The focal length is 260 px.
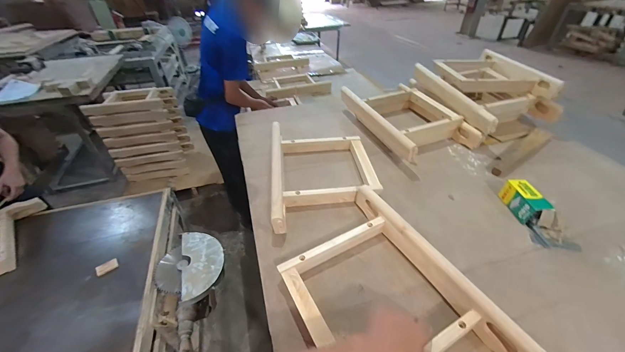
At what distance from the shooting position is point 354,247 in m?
0.670

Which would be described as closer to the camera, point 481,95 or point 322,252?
point 322,252

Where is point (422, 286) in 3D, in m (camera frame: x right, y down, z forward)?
(0.243, 0.244, 0.581)

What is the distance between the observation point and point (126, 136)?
1950 mm

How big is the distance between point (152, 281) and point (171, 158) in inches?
60.09

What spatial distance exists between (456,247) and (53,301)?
134.8 centimetres

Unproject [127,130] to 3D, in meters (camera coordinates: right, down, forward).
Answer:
(-1.351, -0.334, 1.921)

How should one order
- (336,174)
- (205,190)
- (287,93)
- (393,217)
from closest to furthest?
(393,217)
(336,174)
(287,93)
(205,190)

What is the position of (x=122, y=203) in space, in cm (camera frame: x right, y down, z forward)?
(-90.6, 13.0, 125.4)

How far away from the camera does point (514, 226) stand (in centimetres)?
71.3

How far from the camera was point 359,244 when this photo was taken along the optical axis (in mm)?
673

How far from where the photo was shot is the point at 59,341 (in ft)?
2.712

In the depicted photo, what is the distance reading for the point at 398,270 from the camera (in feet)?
2.027

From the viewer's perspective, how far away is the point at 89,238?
1.095 metres

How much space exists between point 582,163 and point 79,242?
188.6 cm

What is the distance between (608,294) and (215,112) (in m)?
1.516

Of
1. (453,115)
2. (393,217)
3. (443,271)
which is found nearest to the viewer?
(443,271)

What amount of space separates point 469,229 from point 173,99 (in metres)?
2.205

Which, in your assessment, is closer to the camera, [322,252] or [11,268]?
[322,252]

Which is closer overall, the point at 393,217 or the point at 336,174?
the point at 393,217

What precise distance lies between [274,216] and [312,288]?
19.6 cm

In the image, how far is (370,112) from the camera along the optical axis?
39.34 inches

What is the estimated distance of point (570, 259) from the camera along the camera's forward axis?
0.633 metres
